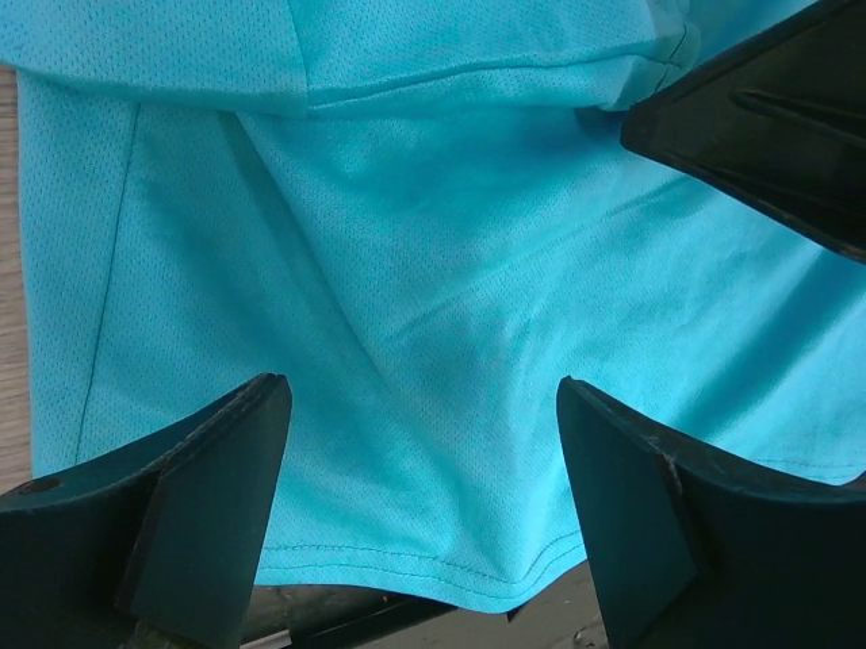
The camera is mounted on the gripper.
- tool tip to the teal shirt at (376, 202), distance please
- about 5.8 cm
